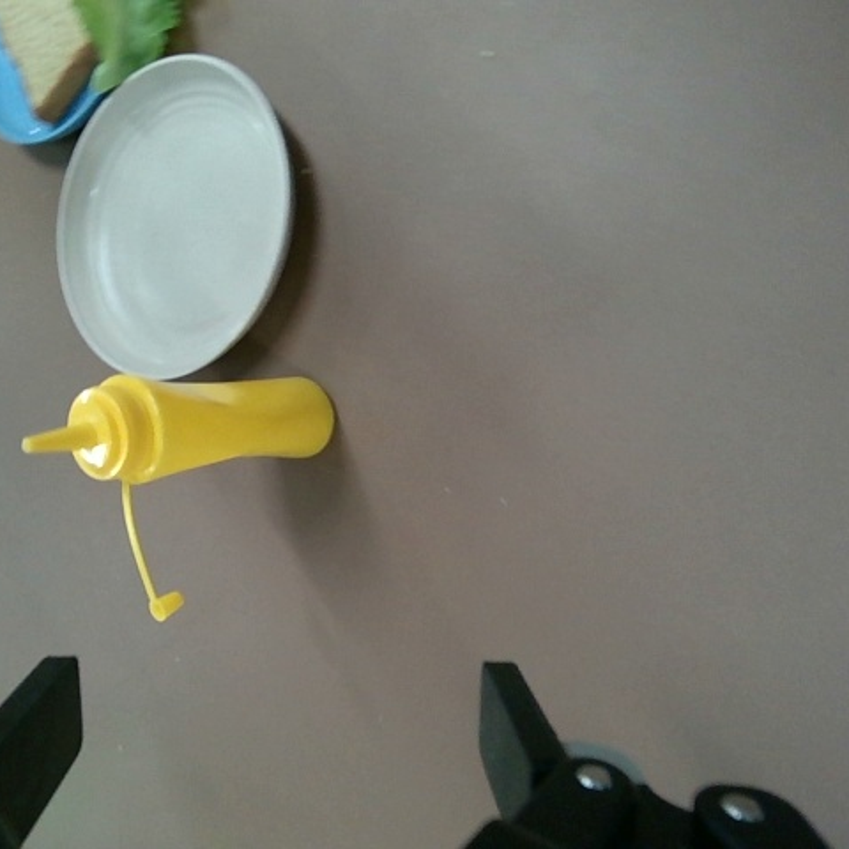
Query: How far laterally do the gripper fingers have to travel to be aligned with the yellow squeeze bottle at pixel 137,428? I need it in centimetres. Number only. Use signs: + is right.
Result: -6.7
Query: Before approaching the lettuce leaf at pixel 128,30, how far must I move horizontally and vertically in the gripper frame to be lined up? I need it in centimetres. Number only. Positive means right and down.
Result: [-11.5, -27.8]
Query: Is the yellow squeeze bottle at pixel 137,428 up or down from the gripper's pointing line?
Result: up
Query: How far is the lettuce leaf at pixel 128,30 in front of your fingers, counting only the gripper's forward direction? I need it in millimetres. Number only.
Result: 302
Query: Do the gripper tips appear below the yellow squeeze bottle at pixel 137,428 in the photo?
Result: yes
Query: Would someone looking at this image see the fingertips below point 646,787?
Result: no
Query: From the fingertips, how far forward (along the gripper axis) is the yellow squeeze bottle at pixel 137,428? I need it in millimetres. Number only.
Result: 121
